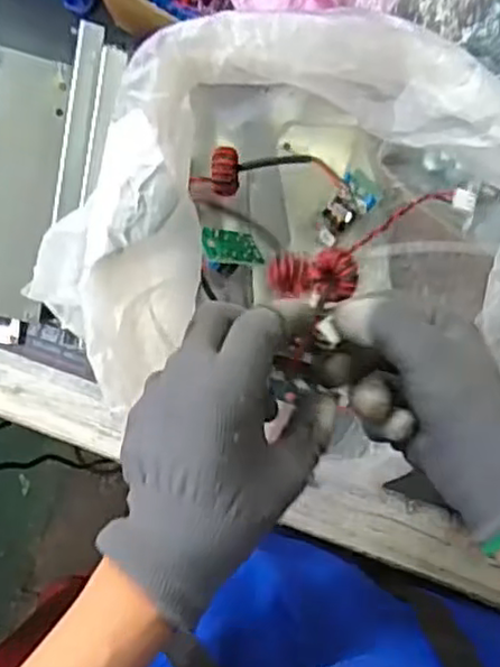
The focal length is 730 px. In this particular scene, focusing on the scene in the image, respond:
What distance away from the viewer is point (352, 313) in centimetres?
36.5

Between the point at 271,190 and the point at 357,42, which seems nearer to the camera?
the point at 357,42

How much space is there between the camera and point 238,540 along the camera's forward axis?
0.314m

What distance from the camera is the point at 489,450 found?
13.10 inches

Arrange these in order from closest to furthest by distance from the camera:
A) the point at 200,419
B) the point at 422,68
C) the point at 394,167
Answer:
the point at 200,419 < the point at 422,68 < the point at 394,167

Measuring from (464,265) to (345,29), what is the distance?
0.546ft

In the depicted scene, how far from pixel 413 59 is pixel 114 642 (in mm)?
320

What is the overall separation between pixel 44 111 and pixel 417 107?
29.8 cm

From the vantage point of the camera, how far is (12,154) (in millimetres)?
582

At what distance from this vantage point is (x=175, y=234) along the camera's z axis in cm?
45.7

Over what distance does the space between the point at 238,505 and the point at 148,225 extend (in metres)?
0.181

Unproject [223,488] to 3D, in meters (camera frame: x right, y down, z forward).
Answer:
(-0.011, 0.068, 0.311)

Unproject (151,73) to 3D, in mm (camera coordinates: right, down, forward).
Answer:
(-47, -126, 413)

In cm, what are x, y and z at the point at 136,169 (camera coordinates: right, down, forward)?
(-5.9, -8.2, 42.5)

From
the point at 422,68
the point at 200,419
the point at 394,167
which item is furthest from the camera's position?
the point at 394,167

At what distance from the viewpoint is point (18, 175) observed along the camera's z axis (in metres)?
0.584

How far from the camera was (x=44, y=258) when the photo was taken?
0.495 meters

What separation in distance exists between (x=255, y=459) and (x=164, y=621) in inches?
3.22

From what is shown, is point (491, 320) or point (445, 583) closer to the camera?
point (491, 320)

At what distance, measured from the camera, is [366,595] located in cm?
44.4

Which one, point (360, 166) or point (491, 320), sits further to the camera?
point (360, 166)

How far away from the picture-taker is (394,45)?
40.1 cm

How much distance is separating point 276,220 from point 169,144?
11.3 centimetres
